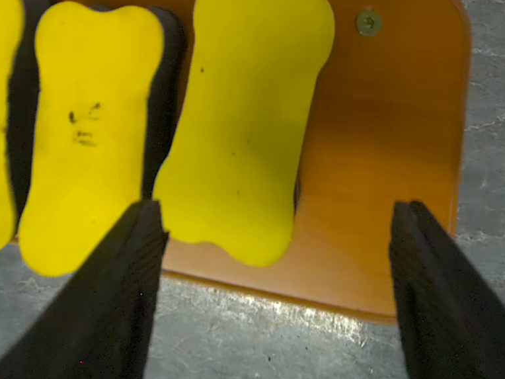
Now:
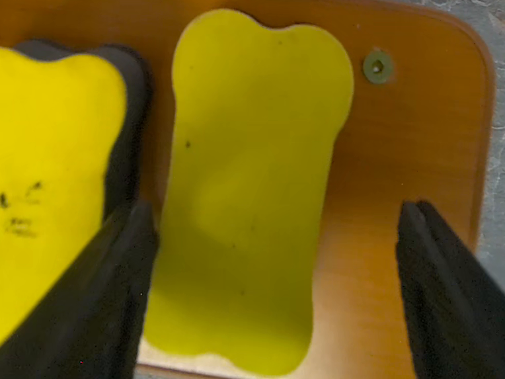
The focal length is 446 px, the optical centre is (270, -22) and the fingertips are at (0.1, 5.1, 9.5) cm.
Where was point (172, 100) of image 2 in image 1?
[193, 37]
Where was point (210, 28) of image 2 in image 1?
out of view
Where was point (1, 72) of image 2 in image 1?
[72, 19]
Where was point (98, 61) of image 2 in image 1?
[142, 10]
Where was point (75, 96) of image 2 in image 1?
[125, 37]
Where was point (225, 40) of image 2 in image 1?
out of view
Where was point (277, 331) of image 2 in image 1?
[264, 226]
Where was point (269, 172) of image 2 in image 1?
[269, 95]
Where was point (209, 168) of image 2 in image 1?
[217, 91]
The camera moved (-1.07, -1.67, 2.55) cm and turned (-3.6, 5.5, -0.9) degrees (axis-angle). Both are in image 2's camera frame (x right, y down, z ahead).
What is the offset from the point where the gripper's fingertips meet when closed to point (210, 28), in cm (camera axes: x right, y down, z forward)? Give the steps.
Match in image 1: out of view, so can't triangulate
Depth by eye ≈ 9.7 cm
Right of the camera = (x − centre x) × depth ÷ focal length = (210 − 270) × 9.7 ÷ 446 = -1.3 cm
Down from the camera = (y − centre y) × depth ÷ focal length = (28 − (-22)) × 9.7 ÷ 446 = 1.1 cm
From the fingertips = (right, down, depth) − fingertips = (-1.3, 1.1, 9.7) − (0.1, 5.1, 9.5) = (-1.4, -4.0, 0.2) cm
Is that point where the fingertips would close? no
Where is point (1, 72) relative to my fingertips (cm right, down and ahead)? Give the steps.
Match in image 1: (72, 19)
Lens distortion: small
With the camera's turn undone = (72, 19) rotated by (3.6, -5.5, 0.9) degrees = (19, -11)
Parallax in y = -11 − 72 = -83 px
Pixels from centre = -11 − (-22) = 11 px
Depth = (focal length × move down − pixels from centre × move ahead) ÷ parallax = (446 × (-1.67) − 11 × 2.55) ÷ (-83) = (-744.82 − 28.05) ÷ (-83) = -772.87 ÷ (-83) = 9.3 cm
Right of the camera ≈ -5.6 cm
Down from the camera ≈ 1.8 cm
From the fingertips = (right, down, depth) − fingertips = (-5.6, 1.8, 9.3) − (0.1, 5.1, 9.5) = (-5.7, -3.3, -0.2) cm
Is that point where the fingertips would close? no
